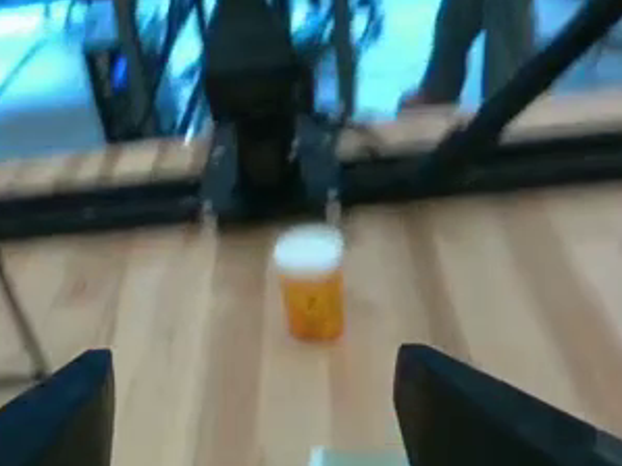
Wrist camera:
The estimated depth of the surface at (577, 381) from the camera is 42.1 cm.
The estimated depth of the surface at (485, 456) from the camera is 8.2 cm.
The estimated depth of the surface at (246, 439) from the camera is 39.5 cm.
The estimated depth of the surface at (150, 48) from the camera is 193.3 cm.
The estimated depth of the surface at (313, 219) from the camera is 59.1 cm.
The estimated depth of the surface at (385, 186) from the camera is 60.1 cm.
